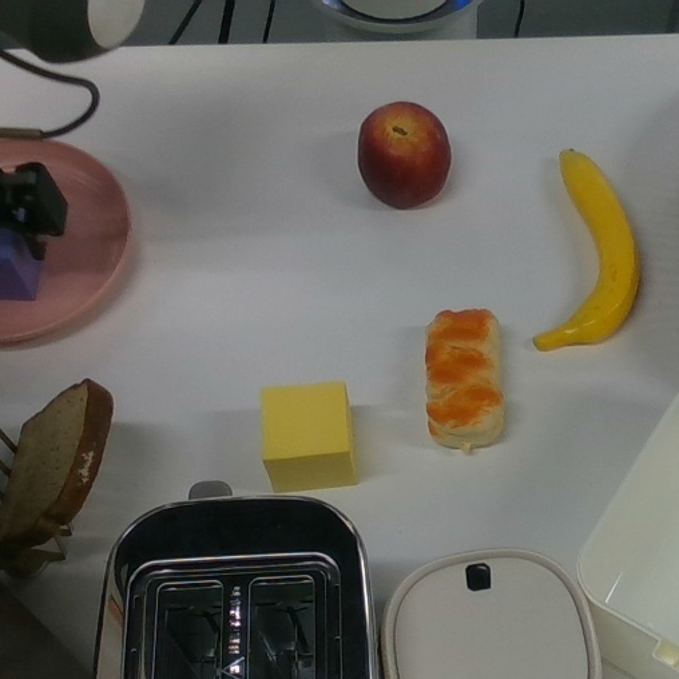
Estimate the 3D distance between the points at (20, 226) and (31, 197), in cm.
5.0
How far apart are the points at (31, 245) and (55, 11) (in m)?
0.277
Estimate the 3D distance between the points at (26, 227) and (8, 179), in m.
0.048
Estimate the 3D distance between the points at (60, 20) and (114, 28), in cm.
3.3
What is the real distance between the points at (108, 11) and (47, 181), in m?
0.209
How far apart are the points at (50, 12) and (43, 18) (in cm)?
0.5
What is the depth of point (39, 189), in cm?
84.8
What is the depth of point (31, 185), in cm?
84.3
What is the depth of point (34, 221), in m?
0.891
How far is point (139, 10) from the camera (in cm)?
71.6
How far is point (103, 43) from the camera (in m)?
0.705
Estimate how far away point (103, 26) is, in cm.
69.3
